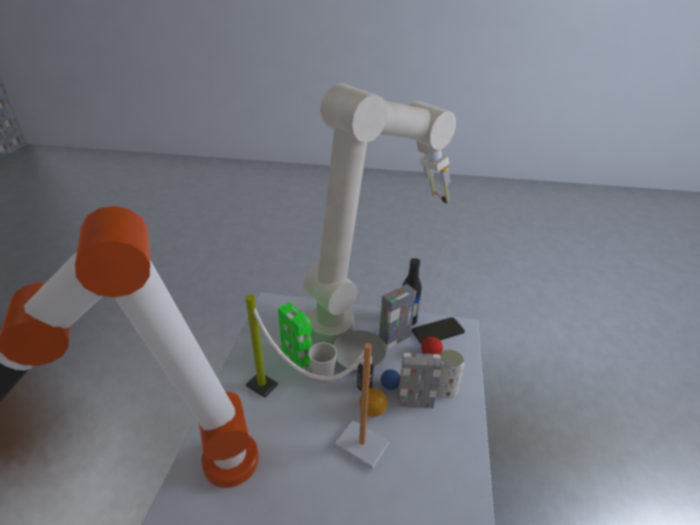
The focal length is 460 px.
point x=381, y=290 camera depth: 8 ft
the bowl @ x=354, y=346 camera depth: 5 ft
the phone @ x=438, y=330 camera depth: 5 ft
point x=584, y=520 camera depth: 5 ft
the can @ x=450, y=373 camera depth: 4 ft
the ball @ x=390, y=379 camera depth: 4 ft
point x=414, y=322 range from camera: 5 ft
